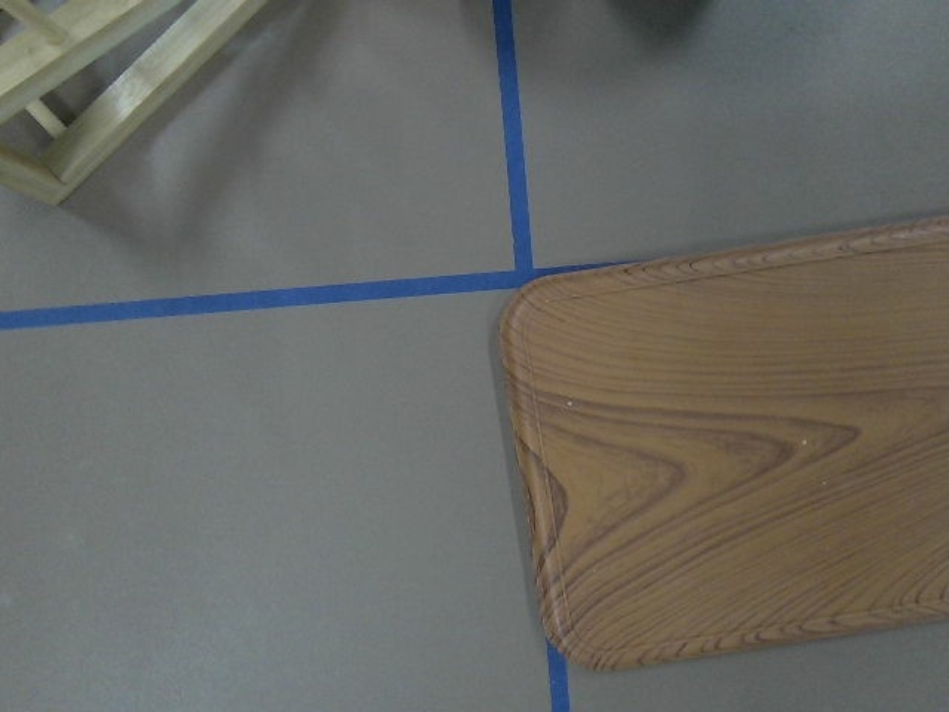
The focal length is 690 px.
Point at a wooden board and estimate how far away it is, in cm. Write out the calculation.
Pixel: (730, 416)
Edges: (720, 254), (777, 643)
Size in pixels = sqrt((777 - 720)^2 + (643 - 254)^2) = 393 px
Physical size: about 21.1 cm
Depth = focal length * physical size / size in pixels = 690 * 21.1 / 393 = 37.0 cm
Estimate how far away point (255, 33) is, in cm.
38.3
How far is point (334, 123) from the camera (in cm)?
38.3
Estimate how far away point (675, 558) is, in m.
0.37
